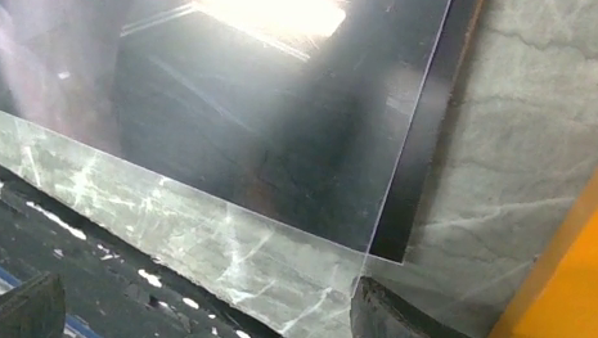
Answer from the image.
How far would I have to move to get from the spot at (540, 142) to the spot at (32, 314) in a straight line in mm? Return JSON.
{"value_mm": 111}

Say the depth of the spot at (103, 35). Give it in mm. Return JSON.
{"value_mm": 148}

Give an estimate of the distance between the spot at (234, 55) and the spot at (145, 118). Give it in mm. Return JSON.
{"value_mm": 38}

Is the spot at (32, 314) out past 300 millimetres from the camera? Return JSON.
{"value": false}

